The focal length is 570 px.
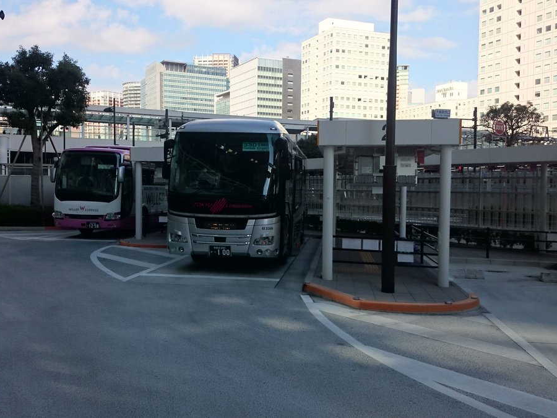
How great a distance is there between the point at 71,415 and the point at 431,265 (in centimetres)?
967

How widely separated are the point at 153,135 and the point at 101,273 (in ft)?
163

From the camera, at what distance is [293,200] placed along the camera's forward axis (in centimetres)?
1584

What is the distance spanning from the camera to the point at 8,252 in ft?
55.6

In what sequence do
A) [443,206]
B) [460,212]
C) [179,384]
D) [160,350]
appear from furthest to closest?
1. [460,212]
2. [443,206]
3. [160,350]
4. [179,384]

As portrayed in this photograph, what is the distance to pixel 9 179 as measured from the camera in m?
28.8

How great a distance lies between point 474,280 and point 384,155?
3.88 metres

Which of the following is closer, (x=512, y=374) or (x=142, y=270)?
(x=512, y=374)

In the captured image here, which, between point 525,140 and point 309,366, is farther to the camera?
point 525,140

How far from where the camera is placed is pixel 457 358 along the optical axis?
24.5 feet

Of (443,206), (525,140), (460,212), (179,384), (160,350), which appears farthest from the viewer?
(525,140)

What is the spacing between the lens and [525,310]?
10.9m

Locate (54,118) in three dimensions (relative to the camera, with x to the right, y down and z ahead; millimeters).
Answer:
(-10481, -4220, 26481)

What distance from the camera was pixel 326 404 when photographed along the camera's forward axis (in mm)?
5588

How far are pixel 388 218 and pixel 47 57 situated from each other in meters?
20.2

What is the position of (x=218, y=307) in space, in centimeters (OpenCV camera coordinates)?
(-105, 171, 994)

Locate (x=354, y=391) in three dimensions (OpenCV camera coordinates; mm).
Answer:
(794, 1908, 6022)

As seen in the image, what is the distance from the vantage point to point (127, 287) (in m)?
11.7

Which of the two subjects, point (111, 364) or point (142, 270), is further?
point (142, 270)

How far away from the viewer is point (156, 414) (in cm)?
520

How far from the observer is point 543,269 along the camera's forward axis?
15898 mm

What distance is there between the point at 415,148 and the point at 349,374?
707 centimetres

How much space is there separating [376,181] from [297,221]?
4984 mm
